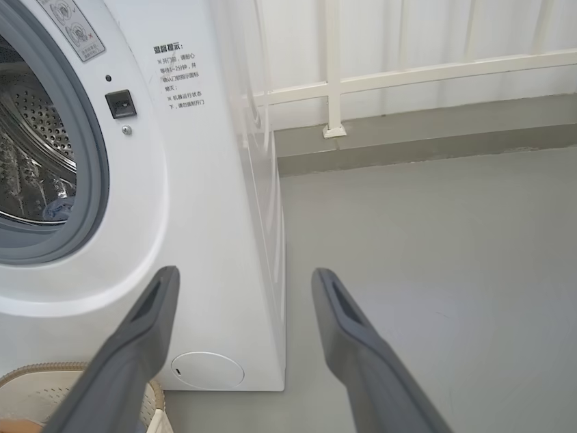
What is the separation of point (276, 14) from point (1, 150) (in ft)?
2.49

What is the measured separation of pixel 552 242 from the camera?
0.72 m

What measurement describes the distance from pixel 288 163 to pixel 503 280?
60.1cm

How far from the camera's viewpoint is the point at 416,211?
85.2 centimetres

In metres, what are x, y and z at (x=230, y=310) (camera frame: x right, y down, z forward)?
(-0.068, 0.111, 0.387)

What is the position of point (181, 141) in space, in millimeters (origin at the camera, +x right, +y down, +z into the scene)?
(-88, -62, 269)

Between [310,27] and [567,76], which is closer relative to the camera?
[310,27]

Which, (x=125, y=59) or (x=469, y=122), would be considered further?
(x=469, y=122)

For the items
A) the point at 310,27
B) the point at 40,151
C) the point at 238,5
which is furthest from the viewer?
the point at 310,27

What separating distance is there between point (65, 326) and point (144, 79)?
0.36 metres

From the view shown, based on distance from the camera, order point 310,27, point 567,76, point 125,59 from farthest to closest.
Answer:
point 567,76, point 310,27, point 125,59

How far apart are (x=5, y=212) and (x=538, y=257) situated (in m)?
0.91

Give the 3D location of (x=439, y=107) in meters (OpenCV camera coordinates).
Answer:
(0.482, -0.353, 1.162)

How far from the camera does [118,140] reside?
285 mm

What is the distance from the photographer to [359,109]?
1.14 metres

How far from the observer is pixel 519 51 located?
102.7 cm

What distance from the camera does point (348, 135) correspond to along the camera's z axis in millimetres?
1082

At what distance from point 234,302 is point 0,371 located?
1.509ft

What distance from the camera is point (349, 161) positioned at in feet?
3.38

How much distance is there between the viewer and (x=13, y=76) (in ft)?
1.82

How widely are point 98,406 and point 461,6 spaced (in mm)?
1179

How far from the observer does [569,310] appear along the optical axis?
0.59m

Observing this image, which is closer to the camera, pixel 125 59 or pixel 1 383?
pixel 125 59
